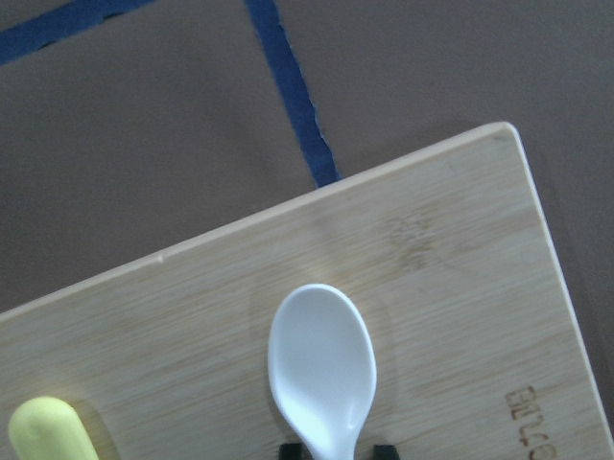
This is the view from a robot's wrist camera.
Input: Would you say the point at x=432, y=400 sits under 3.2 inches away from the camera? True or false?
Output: false
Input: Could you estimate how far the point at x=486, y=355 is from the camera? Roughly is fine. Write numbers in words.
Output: six inches
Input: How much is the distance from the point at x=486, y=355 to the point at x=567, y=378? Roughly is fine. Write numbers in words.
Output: one inch
